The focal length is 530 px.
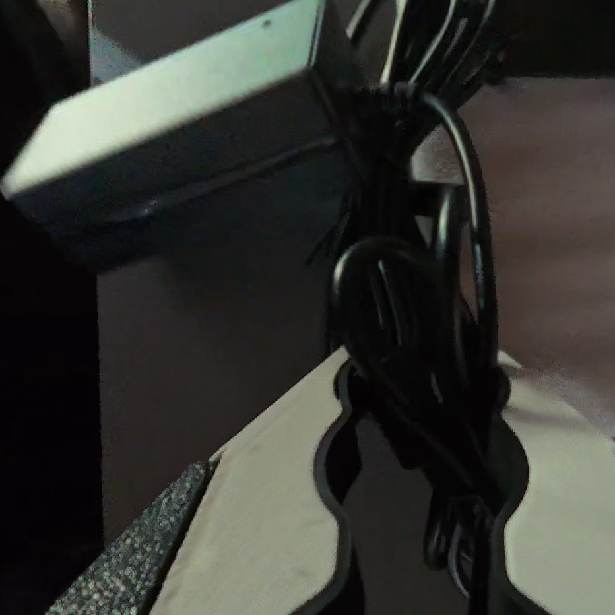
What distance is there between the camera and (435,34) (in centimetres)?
17.4

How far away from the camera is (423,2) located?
0.178 metres

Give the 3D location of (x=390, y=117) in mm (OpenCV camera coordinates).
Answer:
(23, -47, 143)

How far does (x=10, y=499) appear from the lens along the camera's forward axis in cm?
29.1

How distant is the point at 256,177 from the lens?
0.158 meters

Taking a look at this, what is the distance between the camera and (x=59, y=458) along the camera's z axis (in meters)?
0.294

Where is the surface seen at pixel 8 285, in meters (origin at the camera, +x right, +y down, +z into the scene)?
(-0.137, -0.006, 0.300)

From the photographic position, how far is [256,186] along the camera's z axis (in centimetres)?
16.0

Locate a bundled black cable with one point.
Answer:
(413,320)

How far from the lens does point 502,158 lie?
7.27 inches

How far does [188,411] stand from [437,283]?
12.1 cm

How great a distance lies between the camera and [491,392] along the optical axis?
4.33 inches

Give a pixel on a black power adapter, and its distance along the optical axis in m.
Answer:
[187,128], 0.153 m
